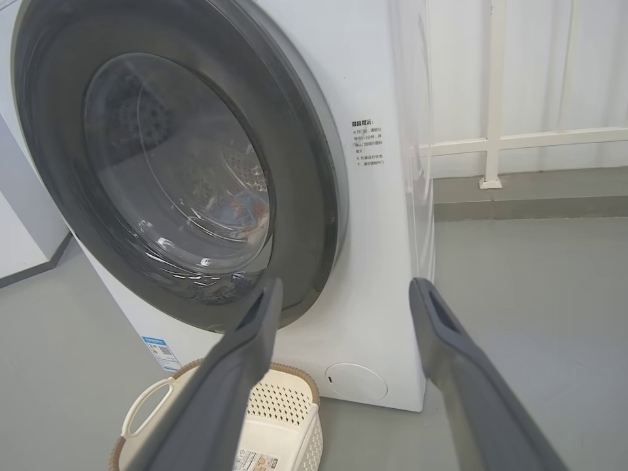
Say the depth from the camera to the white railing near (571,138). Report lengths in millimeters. 940 millimeters
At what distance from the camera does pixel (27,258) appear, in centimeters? 144.3 centimeters
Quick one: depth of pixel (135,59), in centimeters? 37.8 centimeters
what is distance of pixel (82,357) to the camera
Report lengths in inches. 34.2 inches
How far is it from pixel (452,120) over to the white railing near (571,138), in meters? 0.369 meters
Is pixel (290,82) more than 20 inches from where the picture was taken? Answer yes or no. No
